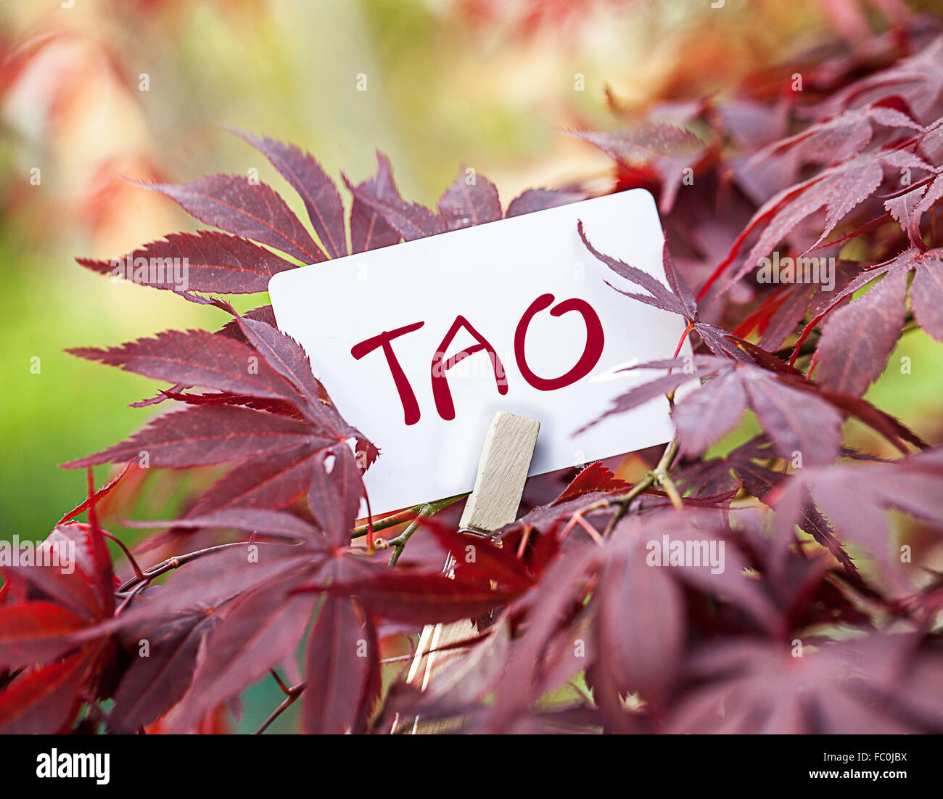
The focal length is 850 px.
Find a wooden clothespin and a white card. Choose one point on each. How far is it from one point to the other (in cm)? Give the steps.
Wooden clothespin: pixel (477, 522), depth ≈ 17.0 cm
White card: pixel (495, 313), depth ≈ 18.4 cm
Offset across the image ≈ 4.3 cm
Depth offset = 18.4 − 17.0 = 1.4 cm
Total distance = √(offset across the image² + depth offset²) = √(4.3² + 1.4²) = 4.5 cm
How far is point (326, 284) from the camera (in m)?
0.179
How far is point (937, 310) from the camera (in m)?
0.143
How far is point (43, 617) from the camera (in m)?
0.135
